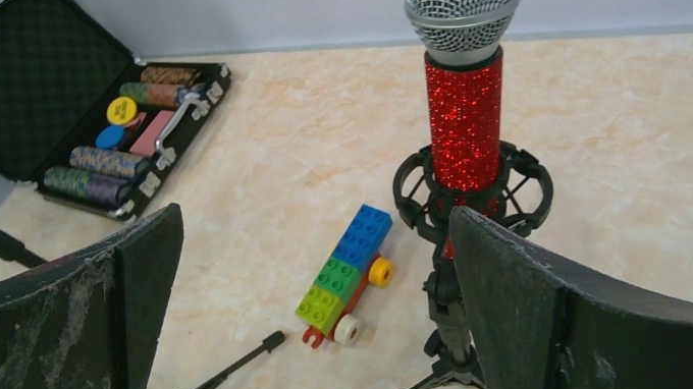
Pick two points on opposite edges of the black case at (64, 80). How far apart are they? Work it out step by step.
True span ≈ 30.8 cm
Edge pixels: (19, 181), (93, 19)
Span in pixels = √((93 − 19)² + (181 − 19)²) = 178 px
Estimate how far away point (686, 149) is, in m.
0.433
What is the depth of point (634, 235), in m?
0.396
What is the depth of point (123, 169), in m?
0.619
